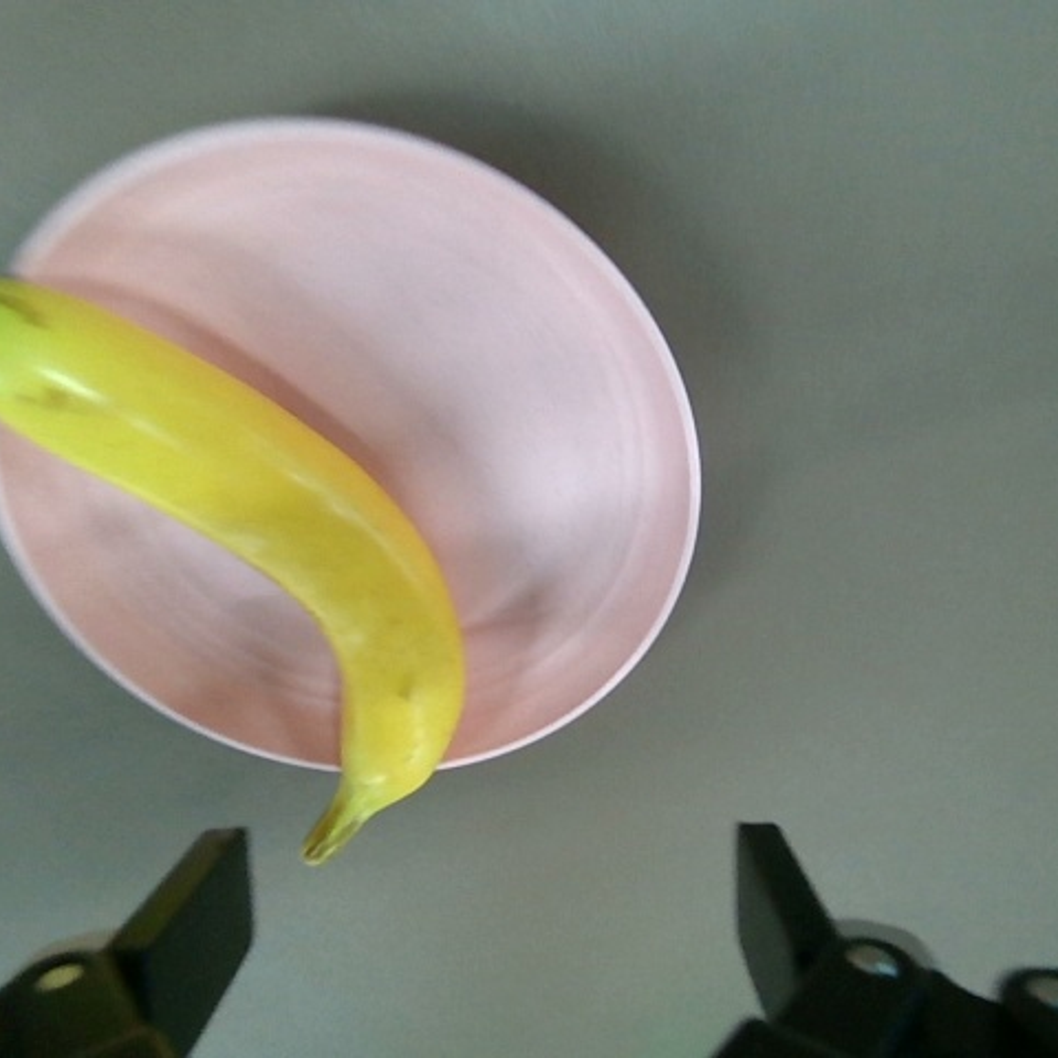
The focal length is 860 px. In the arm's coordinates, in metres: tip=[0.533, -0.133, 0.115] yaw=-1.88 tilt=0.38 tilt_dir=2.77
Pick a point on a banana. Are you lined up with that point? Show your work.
Banana: at (100, 391)
Going straight down, the gripper lands at: (519, 545)
Offset right in the image ≈ -0.096 m
Offset up in the image ≈ 0.066 m
Image right, in the arm's axes = (cos(yaw), sin(yaw)) = (cos(-1.88), sin(-1.88)) = (-0.304, -0.953)
Image up, in the arm's axes = (-sin(yaw), cos(yaw)) = (0.953, -0.304)
Move = offset right * image right + offset up * image up = -0.096 * (-0.304, -0.953) + 0.066 * (0.953, -0.304) = (0.092, 0.071) m
New position = tip + move = (0.533, -0.133) + (0.092, 0.071) = (0.625, -0.062) m
Length of the move = sqrt(0.092^2 + 0.071^2) = 0.116 m
Lined up (within 0.02 m)? 0.116 >= 0.02, so no
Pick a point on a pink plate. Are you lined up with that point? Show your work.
Pink plate: at (384, 285)
Going straight down, the gripper lands at: (519, 545)
Offset right in the image ≈ -0.034 m
Offset up in the image ≈ 0.080 m
Image right, in the arm's axes = (cos(yaw), sin(yaw)) = (cos(-1.88), sin(-1.88)) = (-0.304, -0.953)
Image up, in the arm's axes = (-sin(yaw), cos(yaw)) = (0.953, -0.304)
Move = offset right * image right + offset up * image up = -0.034 * (-0.304, -0.953) + 0.080 * (0.953, -0.304) = (0.087, 0.008) m
New position = tip + move = (0.533, -0.133) + (0.087, 0.008) = (0.620, -0.125) m
Length of the move = sqrt(0.087^2 + 0.008^2) = 0.087 m
Lined up (within 0.02 m)? 0.087 >= 0.02, so no
